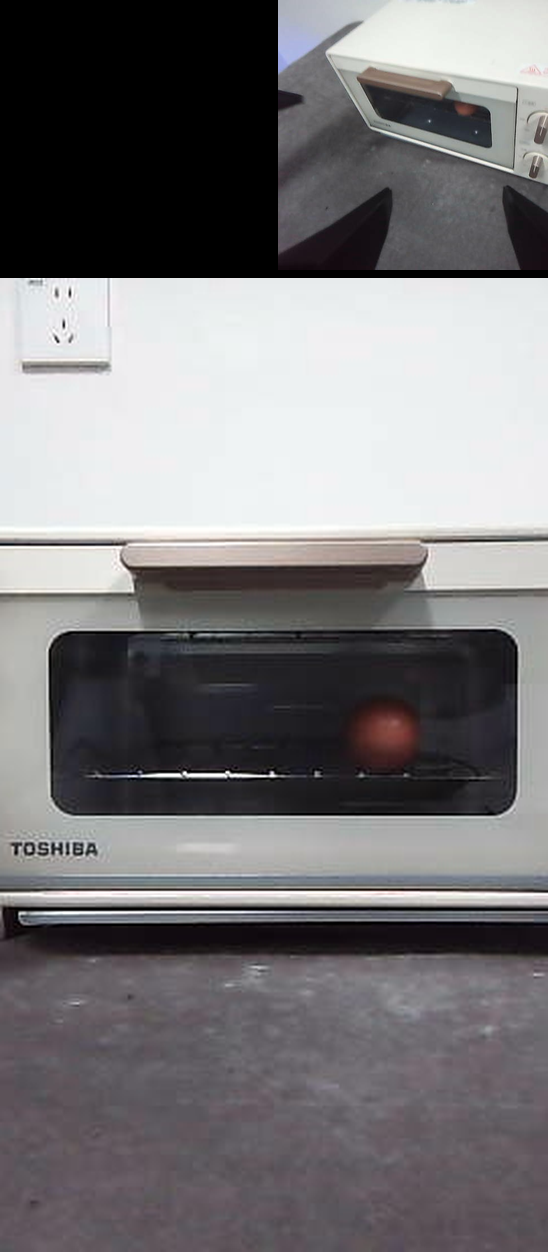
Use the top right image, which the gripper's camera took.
Query: The red warning triangle sticker at (x=544, y=71) - up or down from the gripper axis in the wrist image?
Result: up
Query: Estimate how far the red warning triangle sticker at (x=544, y=71) sits to the left or right of the gripper tips.
Result: right: 10.4 cm
Query: how much further forward from the gripper tips to the red warning triangle sticker at (x=544, y=71)
Result: 17.2 cm
